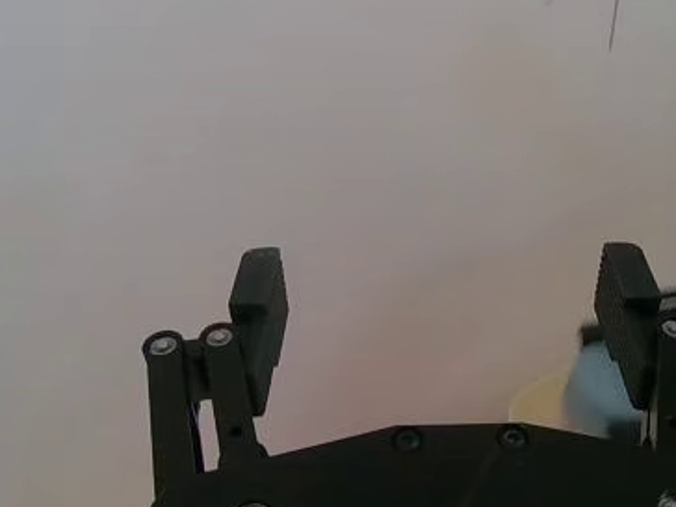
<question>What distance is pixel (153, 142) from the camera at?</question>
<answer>~41.3 centimeters</answer>
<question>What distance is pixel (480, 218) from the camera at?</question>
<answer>~54.6 centimeters</answer>
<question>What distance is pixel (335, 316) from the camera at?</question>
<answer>~50.5 centimeters</answer>
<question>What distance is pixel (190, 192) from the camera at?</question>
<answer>~43.1 centimeters</answer>
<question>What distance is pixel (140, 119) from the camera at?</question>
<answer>~40.5 centimeters</answer>
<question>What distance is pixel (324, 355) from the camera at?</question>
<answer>~50.8 centimeters</answer>
